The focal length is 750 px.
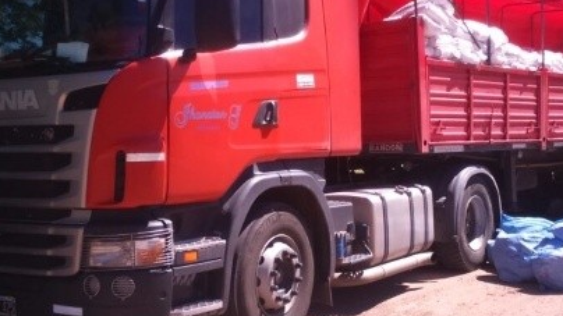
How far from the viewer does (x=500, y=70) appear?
7.83 metres

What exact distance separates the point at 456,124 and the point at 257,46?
112 inches

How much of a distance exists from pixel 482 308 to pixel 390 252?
2.99 ft

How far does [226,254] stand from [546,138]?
517cm

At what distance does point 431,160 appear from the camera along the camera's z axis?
25.3ft

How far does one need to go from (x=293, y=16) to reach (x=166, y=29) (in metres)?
1.41

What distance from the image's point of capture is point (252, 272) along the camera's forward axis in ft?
17.1

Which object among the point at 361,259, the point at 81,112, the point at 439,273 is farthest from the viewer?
the point at 439,273

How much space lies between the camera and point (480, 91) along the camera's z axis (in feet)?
25.0

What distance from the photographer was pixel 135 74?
4508mm

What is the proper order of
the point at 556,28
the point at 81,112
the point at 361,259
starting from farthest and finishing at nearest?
the point at 556,28 > the point at 361,259 > the point at 81,112

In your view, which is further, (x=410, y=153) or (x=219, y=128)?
(x=410, y=153)

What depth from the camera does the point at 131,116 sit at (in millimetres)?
4526

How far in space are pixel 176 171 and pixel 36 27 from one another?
135 cm

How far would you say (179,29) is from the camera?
473 centimetres

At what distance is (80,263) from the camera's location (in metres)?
4.59

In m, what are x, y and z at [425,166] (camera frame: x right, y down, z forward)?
(1.50, 0.09, 7.72)

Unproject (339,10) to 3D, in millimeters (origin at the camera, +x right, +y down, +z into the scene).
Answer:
(488, -1246, 6260)

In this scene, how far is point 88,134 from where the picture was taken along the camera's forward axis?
14.8 feet

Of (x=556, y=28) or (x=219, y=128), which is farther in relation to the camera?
(x=556, y=28)

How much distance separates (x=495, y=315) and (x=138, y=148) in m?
3.39

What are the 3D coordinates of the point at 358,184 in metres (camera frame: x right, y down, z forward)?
(0.75, 0.26, 7.29)
